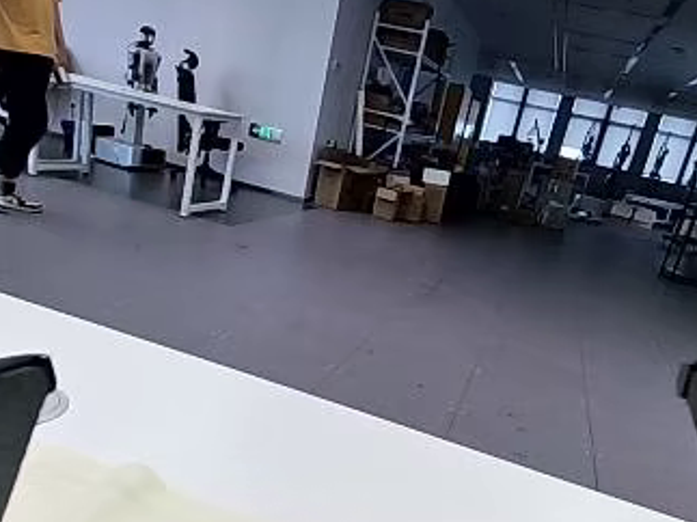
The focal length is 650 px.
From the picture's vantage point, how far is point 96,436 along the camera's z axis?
376 mm

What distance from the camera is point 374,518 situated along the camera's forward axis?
1.133ft

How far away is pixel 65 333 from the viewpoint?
507 millimetres

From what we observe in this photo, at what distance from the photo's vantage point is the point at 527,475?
16.64 inches

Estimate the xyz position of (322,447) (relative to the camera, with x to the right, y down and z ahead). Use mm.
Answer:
(-17, 120, 411)

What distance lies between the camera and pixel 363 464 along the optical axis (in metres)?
0.400

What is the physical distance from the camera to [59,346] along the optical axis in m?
0.480

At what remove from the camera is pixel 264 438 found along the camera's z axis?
407mm

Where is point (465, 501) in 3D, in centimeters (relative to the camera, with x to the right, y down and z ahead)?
(7.0, 14.4, 37.7)

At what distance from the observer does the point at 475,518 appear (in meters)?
0.361

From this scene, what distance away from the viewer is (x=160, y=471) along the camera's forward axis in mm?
355
